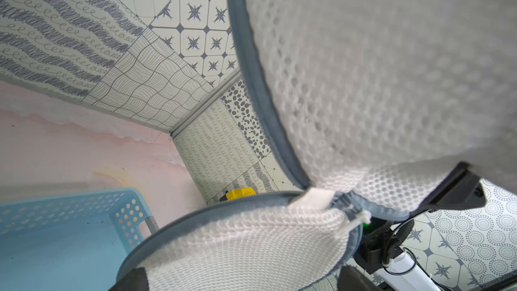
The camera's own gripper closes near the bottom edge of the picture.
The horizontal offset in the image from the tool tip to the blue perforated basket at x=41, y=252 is 301 millimetres left.
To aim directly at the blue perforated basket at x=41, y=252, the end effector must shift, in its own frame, down.
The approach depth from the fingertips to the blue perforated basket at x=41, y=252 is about 155 millimetres.
